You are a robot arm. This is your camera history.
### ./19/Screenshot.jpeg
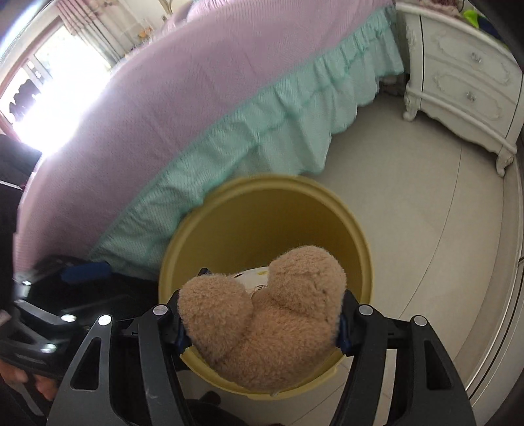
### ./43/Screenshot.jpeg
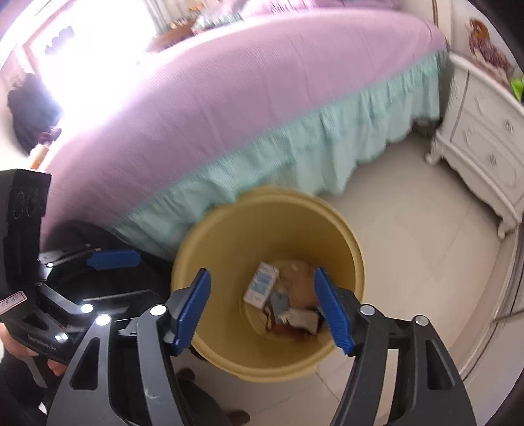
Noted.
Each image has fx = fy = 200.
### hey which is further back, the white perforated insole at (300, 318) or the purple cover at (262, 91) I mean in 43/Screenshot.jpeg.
The white perforated insole

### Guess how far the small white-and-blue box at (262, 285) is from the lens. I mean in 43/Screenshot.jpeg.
19.0 in

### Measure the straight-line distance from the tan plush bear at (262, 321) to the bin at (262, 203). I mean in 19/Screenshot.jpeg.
9.7 in

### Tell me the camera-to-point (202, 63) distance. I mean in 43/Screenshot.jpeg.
7.0 in

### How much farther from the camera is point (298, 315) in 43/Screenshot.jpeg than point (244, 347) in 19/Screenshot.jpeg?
13.4 in

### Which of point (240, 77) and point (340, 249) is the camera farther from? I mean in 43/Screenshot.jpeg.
Point (340, 249)

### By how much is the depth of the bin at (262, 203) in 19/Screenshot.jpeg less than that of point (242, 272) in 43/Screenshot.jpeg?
6.8 in

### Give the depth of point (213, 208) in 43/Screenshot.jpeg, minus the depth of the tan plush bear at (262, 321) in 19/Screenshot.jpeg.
10.1 in

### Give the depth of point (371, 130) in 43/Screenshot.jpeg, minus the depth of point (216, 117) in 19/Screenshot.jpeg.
6.0 in

